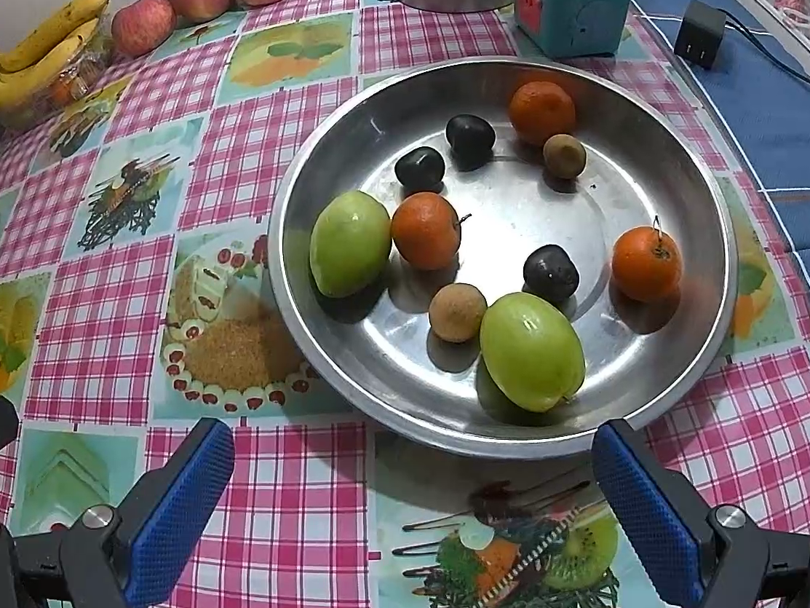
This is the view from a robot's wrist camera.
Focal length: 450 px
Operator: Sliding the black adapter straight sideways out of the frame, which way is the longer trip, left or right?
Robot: Left
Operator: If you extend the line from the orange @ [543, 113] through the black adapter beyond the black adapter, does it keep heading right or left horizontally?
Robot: Right
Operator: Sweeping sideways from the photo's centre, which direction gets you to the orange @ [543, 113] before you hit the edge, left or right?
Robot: Right
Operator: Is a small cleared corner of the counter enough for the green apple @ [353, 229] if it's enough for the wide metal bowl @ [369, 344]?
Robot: Yes
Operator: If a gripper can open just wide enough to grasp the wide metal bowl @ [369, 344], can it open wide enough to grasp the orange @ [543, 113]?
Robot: Yes
